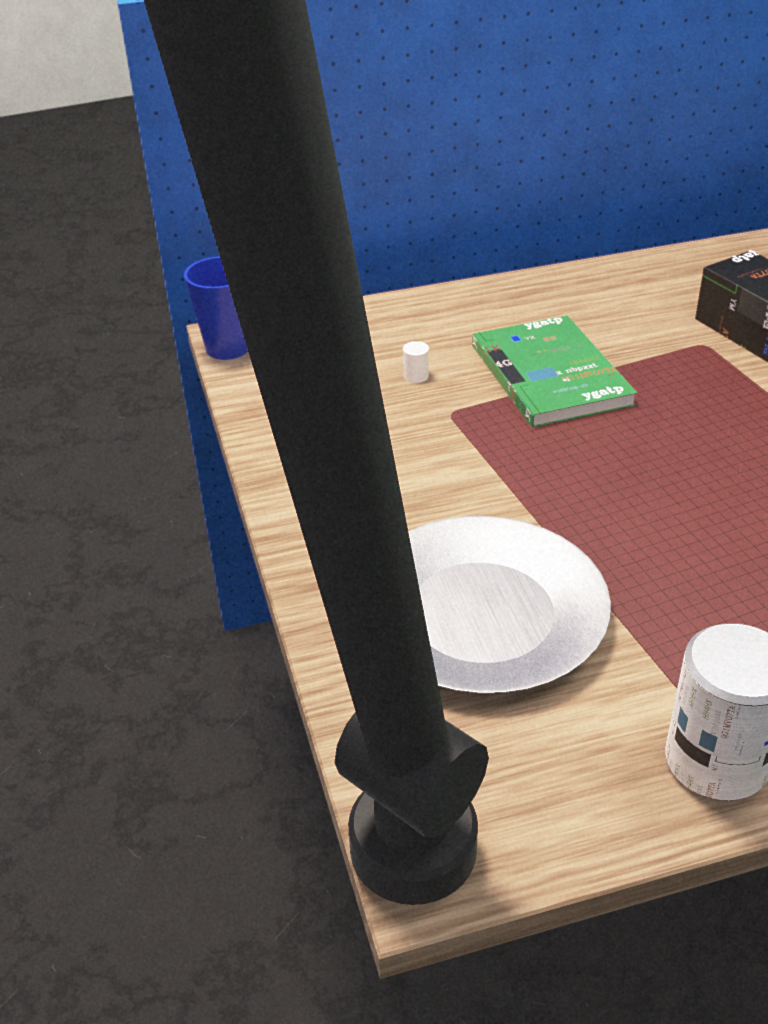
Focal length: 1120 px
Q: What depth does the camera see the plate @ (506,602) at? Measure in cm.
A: 95 cm
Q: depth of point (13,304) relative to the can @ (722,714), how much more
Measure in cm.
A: 192 cm
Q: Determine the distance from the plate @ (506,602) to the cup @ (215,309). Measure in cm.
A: 49 cm
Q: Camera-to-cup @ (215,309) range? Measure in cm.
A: 122 cm
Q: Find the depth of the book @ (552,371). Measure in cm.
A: 120 cm
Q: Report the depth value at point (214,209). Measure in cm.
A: 40 cm
